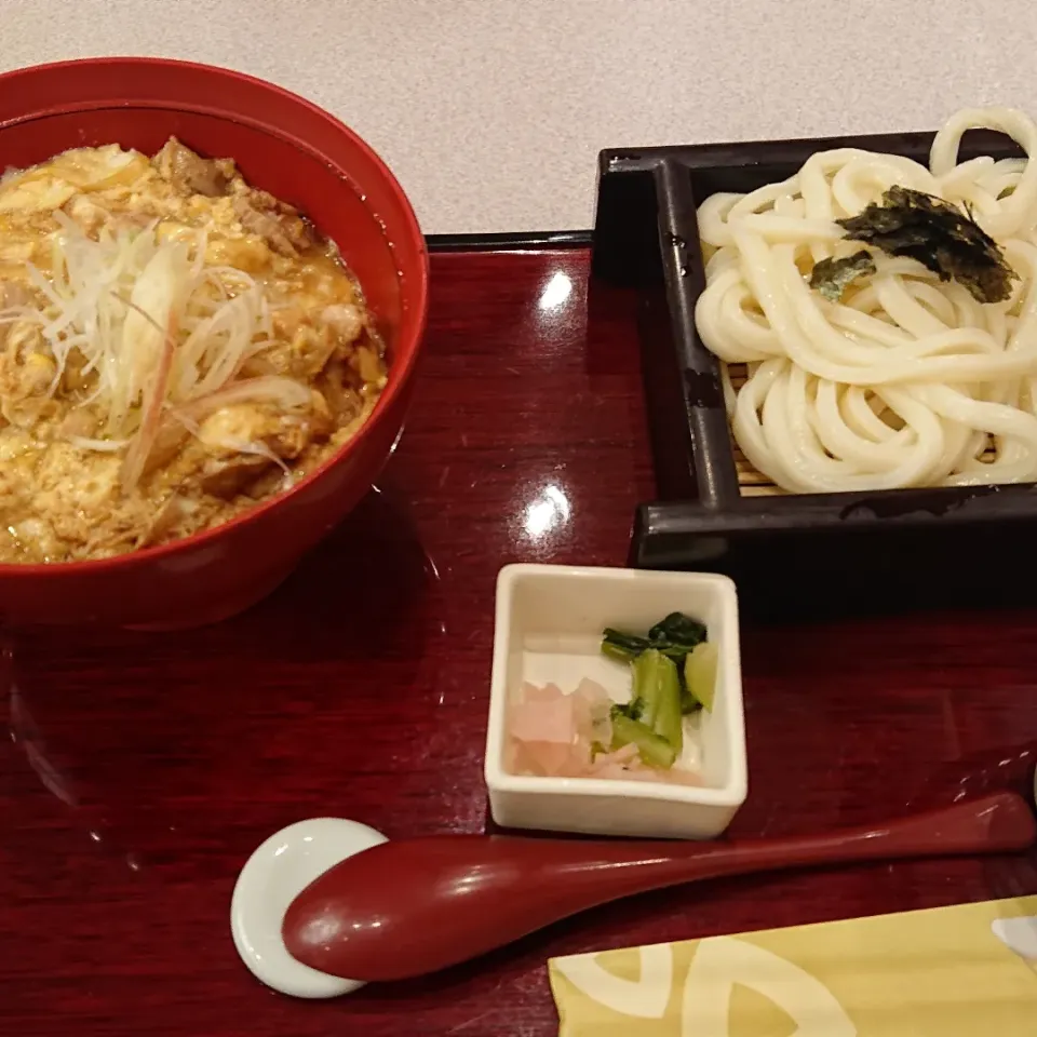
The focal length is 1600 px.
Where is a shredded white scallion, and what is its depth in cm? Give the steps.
Pixel: (145, 324)
Opposite edges: (28, 268), (300, 387)
Apparent size = sqrt((300 - 28)^2 + (387 - 268)^2) = 297 px
Real size: about 7.9 cm
Depth = focal length * real size / apparent size = 1600 * 7.9 / 297 = 42.6 cm
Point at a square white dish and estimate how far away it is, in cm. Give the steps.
Pixel: (571, 655)
Opposite edges: (563, 566), (662, 836)
Apparent size = sqrt((662 - 563)^2 + (836 - 566)^2) = 288 px
Real size: about 7.8 cm
Depth = focal length * real size / apparent size = 1600 * 7.8 / 288 = 43.3 cm
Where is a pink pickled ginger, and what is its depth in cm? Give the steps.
Pixel: (573, 738)
Opposite edges: (510, 714), (700, 783)
Apparent size = sqrt((700 - 510)^2 + (783 - 714)^2) = 202 px
Real size: about 5.4 cm
Depth = focal length * real size / apparent size = 1600 * 5.4 / 202 = 42.8 cm
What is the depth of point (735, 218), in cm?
50.0
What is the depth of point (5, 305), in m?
0.440
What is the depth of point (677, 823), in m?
0.416
